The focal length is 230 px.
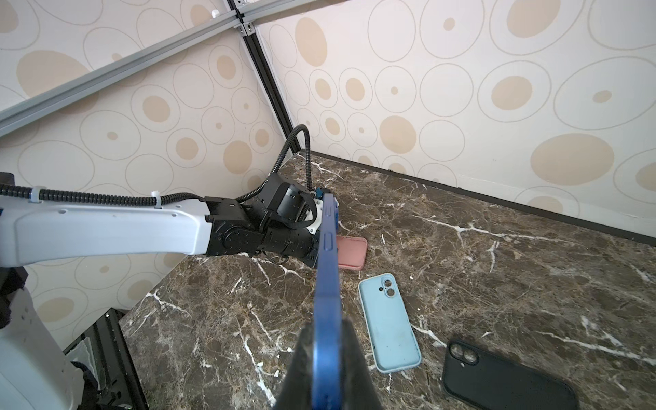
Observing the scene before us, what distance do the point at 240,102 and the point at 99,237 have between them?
1.973 feet

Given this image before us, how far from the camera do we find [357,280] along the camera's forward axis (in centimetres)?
48.0

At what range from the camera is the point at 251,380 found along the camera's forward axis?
0.412 m

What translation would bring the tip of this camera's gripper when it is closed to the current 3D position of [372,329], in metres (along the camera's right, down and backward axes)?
(0.081, 0.161, -0.316)

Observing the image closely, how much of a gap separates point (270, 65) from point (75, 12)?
426 mm

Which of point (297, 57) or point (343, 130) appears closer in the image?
point (297, 57)

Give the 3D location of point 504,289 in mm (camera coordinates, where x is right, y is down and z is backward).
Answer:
(305, 139, -395)

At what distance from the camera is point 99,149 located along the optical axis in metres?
0.520

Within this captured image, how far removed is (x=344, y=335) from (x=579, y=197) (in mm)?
597

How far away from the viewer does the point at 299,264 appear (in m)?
0.543

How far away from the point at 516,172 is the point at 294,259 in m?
0.521

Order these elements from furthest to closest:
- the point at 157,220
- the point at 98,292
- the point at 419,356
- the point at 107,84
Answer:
the point at 98,292 > the point at 107,84 > the point at 419,356 > the point at 157,220

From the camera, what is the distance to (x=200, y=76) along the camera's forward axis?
632 millimetres

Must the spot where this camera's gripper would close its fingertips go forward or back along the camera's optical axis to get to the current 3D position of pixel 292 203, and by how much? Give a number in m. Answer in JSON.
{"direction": "forward", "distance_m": 0.278}

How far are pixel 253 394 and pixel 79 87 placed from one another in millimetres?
645

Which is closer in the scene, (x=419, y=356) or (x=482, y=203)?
(x=419, y=356)

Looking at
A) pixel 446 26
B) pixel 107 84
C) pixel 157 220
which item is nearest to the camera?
pixel 157 220

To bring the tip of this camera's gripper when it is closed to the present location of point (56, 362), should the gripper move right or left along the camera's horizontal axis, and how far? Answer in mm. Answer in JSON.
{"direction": "left", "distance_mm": 347}

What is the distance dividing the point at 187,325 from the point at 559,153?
0.823 metres

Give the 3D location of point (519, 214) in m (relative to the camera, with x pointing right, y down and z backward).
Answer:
(0.398, 0.022, -0.475)

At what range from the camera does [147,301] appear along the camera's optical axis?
60.2 centimetres

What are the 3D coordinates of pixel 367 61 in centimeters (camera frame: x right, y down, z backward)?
(9.1, -30.7, -53.1)

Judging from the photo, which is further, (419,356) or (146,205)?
(419,356)

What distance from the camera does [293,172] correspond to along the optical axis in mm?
805

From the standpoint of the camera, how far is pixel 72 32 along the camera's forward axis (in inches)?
17.55

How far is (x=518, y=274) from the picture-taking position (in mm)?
404

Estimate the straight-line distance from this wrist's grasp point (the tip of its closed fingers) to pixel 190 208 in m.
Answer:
0.279
